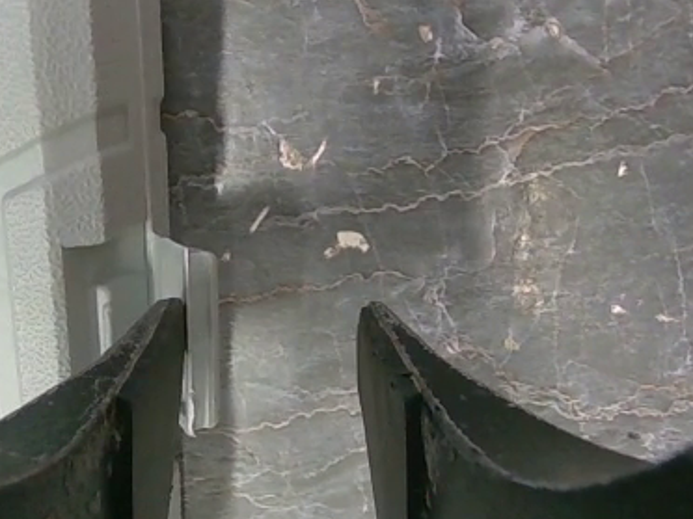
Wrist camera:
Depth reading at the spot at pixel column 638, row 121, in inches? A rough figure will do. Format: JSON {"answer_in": 7}
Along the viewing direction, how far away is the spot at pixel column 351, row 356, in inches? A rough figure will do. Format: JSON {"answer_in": 7}
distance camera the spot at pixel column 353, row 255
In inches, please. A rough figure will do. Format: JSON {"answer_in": 7}
